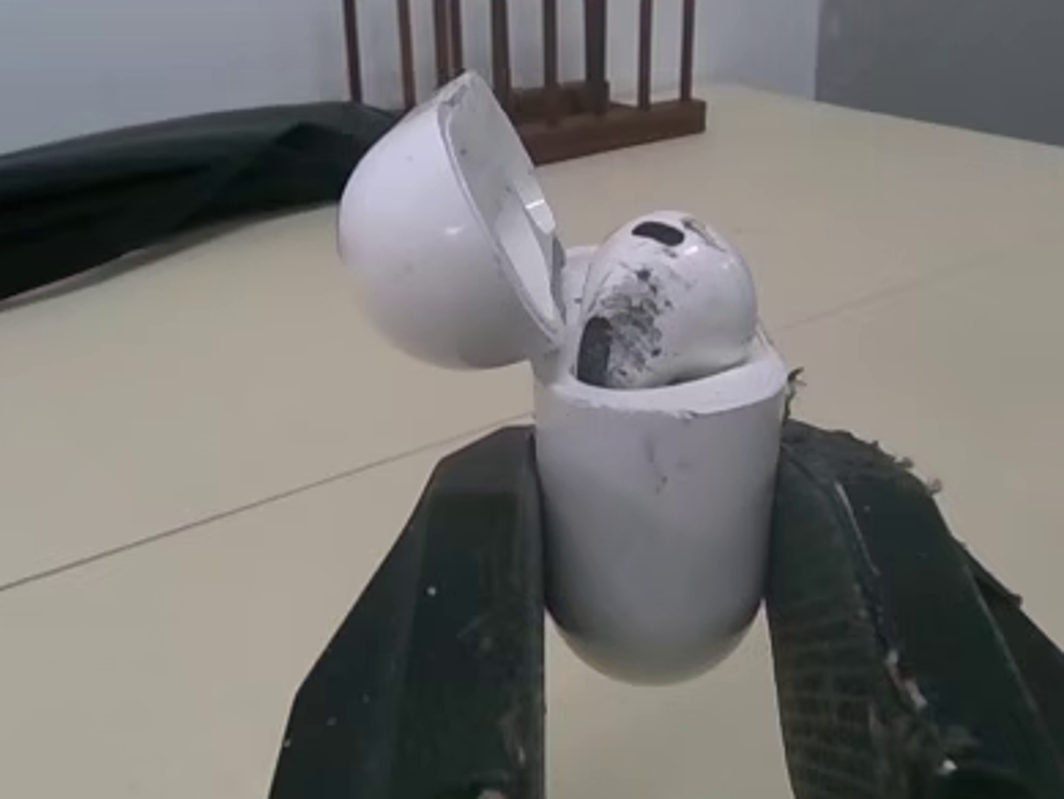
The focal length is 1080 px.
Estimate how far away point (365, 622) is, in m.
0.070
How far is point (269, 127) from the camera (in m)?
0.541
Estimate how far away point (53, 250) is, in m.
0.465
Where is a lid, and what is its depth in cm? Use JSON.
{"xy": [447, 244], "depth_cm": 7.7}
